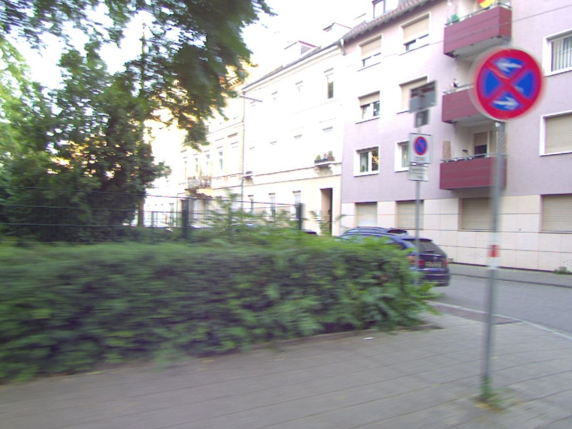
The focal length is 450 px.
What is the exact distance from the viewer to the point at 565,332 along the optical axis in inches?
294

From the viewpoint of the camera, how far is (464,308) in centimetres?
874

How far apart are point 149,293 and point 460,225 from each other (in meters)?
18.3

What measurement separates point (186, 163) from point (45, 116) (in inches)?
1164

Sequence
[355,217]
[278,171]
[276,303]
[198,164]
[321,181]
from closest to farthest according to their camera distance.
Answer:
1. [276,303]
2. [355,217]
3. [321,181]
4. [278,171]
5. [198,164]

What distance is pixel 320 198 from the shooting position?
27.8m

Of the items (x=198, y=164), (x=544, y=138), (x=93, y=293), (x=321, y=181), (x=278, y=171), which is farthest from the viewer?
(x=198, y=164)

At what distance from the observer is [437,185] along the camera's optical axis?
20.9 metres

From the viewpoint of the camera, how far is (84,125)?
1467cm

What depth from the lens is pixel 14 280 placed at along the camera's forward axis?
357cm

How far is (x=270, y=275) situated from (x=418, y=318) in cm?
295

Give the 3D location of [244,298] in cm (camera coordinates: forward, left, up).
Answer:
(509, 49, -93)

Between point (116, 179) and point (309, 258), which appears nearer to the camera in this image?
point (309, 258)

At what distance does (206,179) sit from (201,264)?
35104mm

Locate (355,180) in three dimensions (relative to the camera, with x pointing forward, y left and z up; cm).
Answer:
(2491, -370, 176)

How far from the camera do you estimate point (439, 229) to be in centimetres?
2088

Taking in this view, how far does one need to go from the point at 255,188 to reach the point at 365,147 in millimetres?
10650

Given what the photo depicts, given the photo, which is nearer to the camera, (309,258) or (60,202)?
(309,258)

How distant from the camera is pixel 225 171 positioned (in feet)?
120

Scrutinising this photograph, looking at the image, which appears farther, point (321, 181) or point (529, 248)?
point (321, 181)

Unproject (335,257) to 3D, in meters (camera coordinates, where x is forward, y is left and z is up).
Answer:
(6.05, -0.65, -0.56)

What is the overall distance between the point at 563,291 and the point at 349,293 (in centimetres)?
820

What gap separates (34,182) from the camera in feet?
49.8
